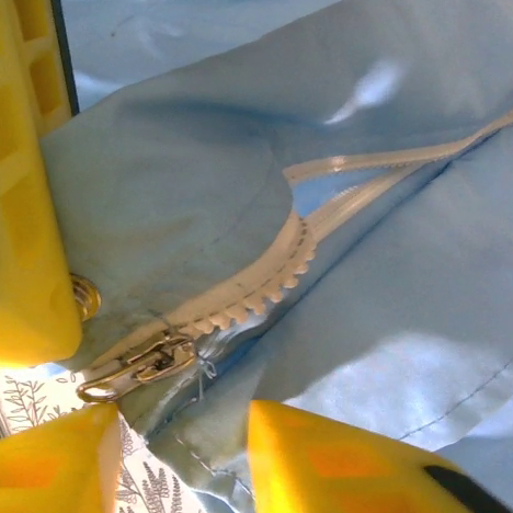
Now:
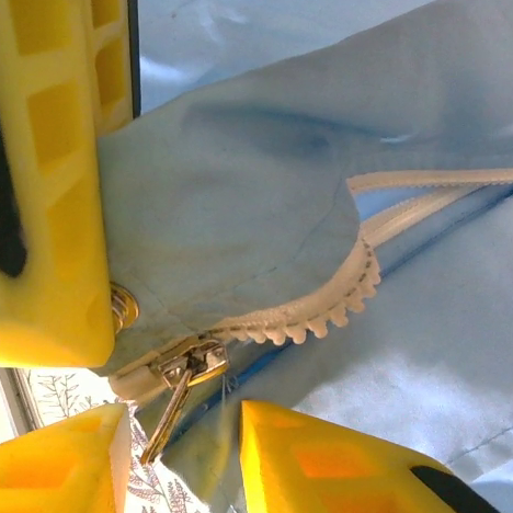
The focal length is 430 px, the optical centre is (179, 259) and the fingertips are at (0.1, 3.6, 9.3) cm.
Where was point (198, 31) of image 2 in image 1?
[138, 47]
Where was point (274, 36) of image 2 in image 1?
[210, 46]
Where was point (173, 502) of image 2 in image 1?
[150, 499]
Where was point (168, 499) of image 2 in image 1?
[144, 497]
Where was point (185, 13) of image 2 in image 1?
[124, 31]
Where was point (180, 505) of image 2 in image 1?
[156, 502]
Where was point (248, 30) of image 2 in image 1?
[185, 42]
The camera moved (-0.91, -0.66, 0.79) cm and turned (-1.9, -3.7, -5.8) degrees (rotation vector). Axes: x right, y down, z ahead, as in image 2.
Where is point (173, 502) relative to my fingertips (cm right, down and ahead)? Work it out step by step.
Same point in image 1: (150, 499)
Lens distortion: small
With the camera's turn undone = (150, 499) rotated by (1.9, 3.7, 5.8) degrees = (155, 477)
Disparity in y = 477 - 502 = -25 px
Pixels from centre = 477 - 259 = 218 px
Depth = (focal length * move down - pixels from centre * move ahead) / disparity = (430 * (-0.66) - 218 * 0.79) / (-25) = (-283.8 - 172.22) / (-25) = -456.02 / (-25) = 18.2 cm
Right of the camera = (x - centre x) * depth / focal length = (173 - 179) * 18.2 / 430 = -0.3 cm
Down from the camera = (y - centre y) * depth / focal length = (502 - 259) * 18.2 / 430 = 10.3 cm
Offset = (right, down, depth) - fingertips = (-0.3, 10.3, 18.2) - (0.1, 3.6, 9.3) = (-0.4, 6.7, 8.9) cm
Is that point where the fingertips would close? no
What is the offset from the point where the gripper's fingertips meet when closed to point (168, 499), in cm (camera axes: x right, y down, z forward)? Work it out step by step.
Same point in image 1: (144, 497)
Lens distortion: small
With the camera's turn undone = (144, 497) rotated by (1.9, 3.7, 5.8) degrees = (150, 474)
Disparity in y = 474 - 499 = -25 px
Pixels from centre = 474 - 259 = 215 px
Depth = (focal length * move down - pixels from centre * move ahead) / disparity = (430 * (-0.66) - 215 * 0.79) / (-25) = (-283.8 - 169.85) / (-25) = -453.65 / (-25) = 18.1 cm
Right of the camera = (x - centre x) * depth / focal length = (168 - 179) * 18.1 / 430 = -0.5 cm
Down from the camera = (y - centre y) * depth / focal length = (499 - 259) * 18.1 / 430 = 10.1 cm
Offset = (right, down, depth) - fingertips = (-0.5, 10.1, 18.1) - (0.1, 3.6, 9.3) = (-0.6, 6.5, 8.8) cm
Is that point where the fingertips would close? no
